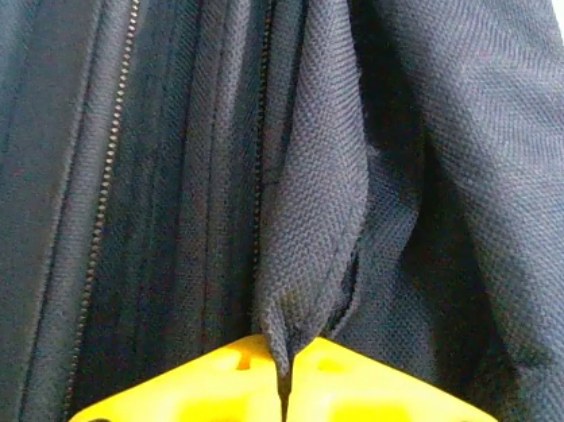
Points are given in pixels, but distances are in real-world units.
The point at (41, 45) to the point at (271, 235), how far? Round it. Tell me briefly.
=> About 0.07 metres, straight-line.
What's the range from the camera to the point at (448, 335)? Round it. Answer in a sentence.
=> That's 0.10 metres.
I want to know how far the point at (78, 375) is from the camera. Round it. Answer in a sentence.
=> It's about 0.11 metres away.
how far away is the point at (271, 235) from the camera in this shot
Round it. Tell me briefly.
=> 0.09 metres from the camera.
Depth to the point at (41, 45), please. Round it. Tell me briefly.
=> Approximately 0.11 metres.
From the point at (462, 111), how far is the point at (490, 356)? Round it. Tell me briefly.
=> approx 0.04 metres
How far is the point at (448, 335) located from the point at (78, 375)? Round it. Tell me briefly.
=> Roughly 0.07 metres in a straight line.
At what distance from the camera does the point at (462, 111) appear? Round it. Tell me briefly.
=> 0.09 metres.
